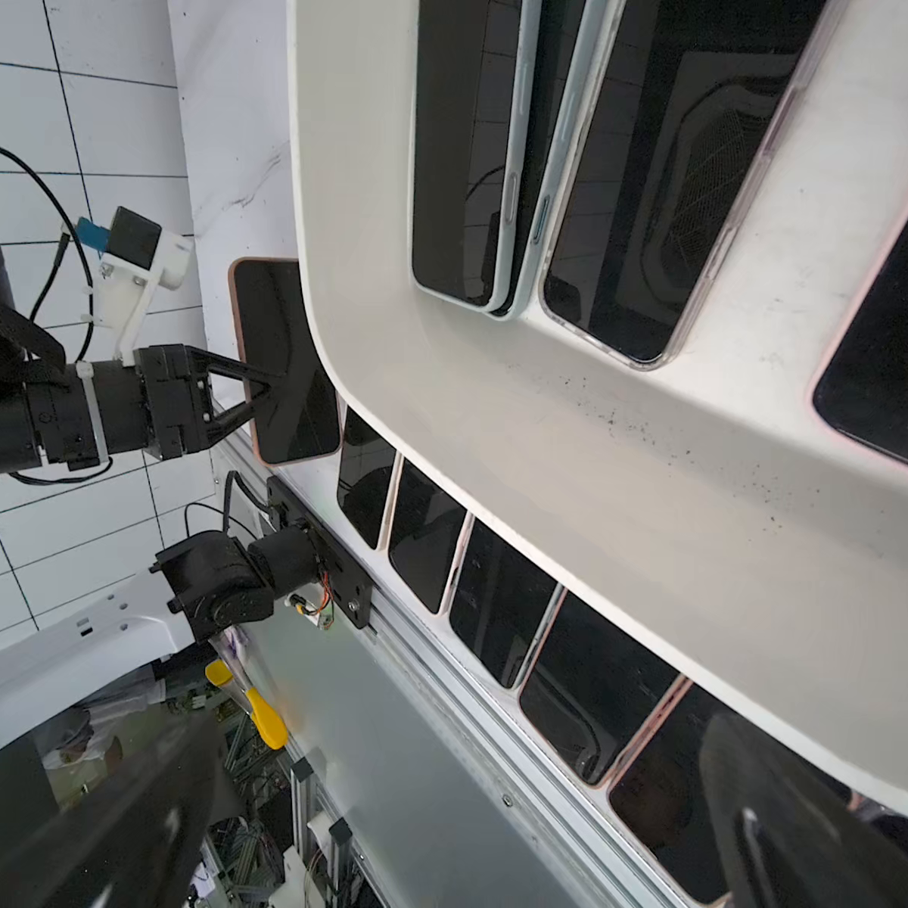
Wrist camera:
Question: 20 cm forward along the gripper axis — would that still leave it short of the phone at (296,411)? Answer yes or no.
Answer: yes

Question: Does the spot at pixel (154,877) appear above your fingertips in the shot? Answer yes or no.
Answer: no

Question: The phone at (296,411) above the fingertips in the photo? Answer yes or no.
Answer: yes

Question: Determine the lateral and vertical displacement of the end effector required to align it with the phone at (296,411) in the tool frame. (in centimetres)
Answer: left: 13.5; down: 6.3

